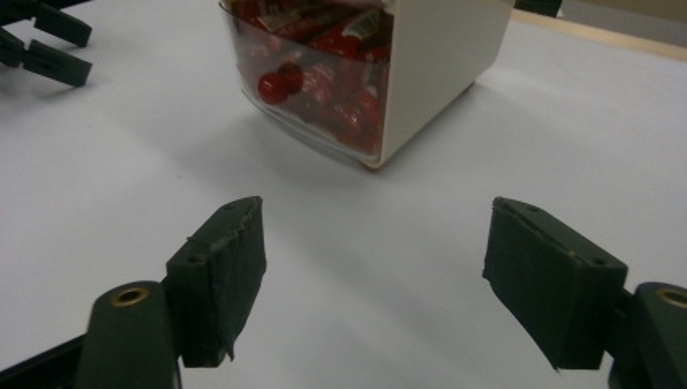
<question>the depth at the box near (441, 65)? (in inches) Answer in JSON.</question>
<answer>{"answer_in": 7.8}</answer>
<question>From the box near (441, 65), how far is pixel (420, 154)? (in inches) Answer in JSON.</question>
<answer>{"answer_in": 2.4}</answer>
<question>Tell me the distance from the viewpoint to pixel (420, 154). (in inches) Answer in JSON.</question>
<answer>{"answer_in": 9.3}</answer>
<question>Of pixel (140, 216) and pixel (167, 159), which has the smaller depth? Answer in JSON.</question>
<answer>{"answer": "pixel (140, 216)"}</answer>
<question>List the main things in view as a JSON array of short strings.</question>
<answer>["dark gripper jaws", "container with a clear front", "red wrapped items", "round red objects", "white table surface", "dark gripper-like parts at the top left"]</answer>
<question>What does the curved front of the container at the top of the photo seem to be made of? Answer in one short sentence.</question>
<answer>It seems to be made of clear plastic.</answer>
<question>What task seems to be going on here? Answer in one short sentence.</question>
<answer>A robot gripper with open jaws seems to be getting ready to pick something up or put something down on the table, though nothing is in its grasp yet.</answer>
